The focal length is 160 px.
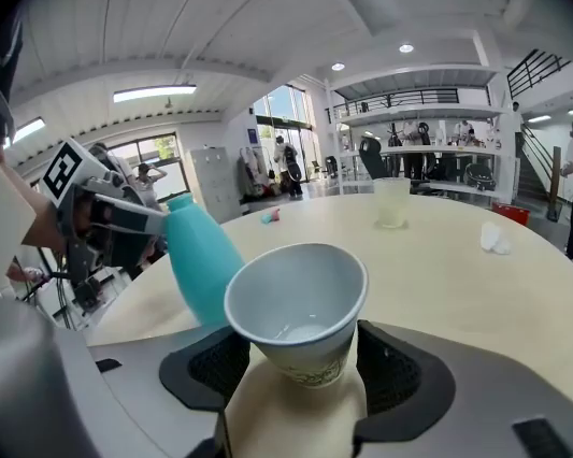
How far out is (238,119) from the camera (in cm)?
416.1

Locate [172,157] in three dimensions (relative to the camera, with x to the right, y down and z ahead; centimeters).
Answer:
(-273.0, -174.4, 338.4)

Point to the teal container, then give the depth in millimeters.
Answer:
(197, 259), 130 millimeters

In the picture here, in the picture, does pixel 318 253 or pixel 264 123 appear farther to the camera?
pixel 264 123

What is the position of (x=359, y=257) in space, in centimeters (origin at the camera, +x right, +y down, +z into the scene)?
(11.5, 4.4, 23.7)

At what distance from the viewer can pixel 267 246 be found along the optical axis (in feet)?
1.139

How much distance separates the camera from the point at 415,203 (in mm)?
437

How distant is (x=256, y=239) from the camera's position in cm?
40.3

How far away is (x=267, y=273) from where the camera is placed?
0.103m

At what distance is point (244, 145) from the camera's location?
175.15 inches

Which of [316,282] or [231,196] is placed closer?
[316,282]

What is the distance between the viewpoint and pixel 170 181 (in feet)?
11.383

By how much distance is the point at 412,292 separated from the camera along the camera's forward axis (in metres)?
0.145

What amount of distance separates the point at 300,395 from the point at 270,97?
258.51 inches

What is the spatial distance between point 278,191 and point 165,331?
502.4 centimetres

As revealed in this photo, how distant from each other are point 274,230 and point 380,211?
0.876ft

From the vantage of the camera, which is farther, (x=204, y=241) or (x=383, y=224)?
(x=383, y=224)

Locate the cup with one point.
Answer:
[300, 304]

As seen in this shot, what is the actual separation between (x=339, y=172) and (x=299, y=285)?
2076 millimetres
